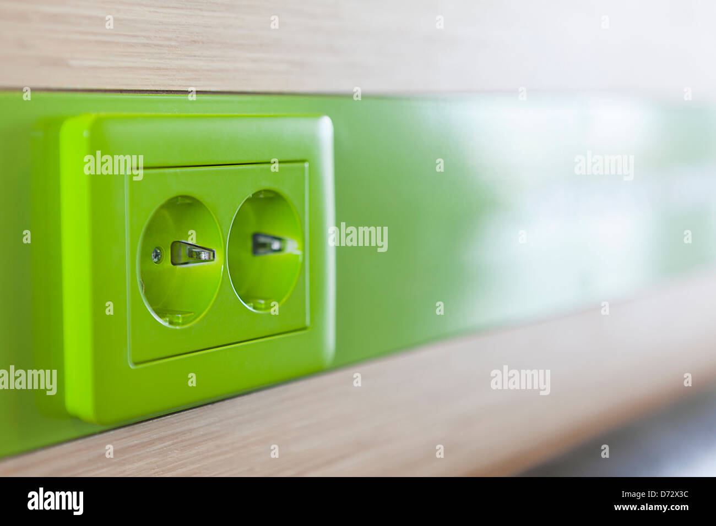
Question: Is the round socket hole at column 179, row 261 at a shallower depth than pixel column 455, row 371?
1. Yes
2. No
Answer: 1.

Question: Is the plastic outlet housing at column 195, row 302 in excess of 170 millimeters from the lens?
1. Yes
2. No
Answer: 1.

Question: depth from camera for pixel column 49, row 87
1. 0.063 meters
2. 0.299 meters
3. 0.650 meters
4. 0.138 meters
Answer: 2.

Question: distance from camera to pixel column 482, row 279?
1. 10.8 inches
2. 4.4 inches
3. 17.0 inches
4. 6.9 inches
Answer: 3.

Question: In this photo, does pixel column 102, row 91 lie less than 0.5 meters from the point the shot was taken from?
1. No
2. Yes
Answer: 2.

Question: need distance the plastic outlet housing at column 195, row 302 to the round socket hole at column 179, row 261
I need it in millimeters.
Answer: 14 millimeters

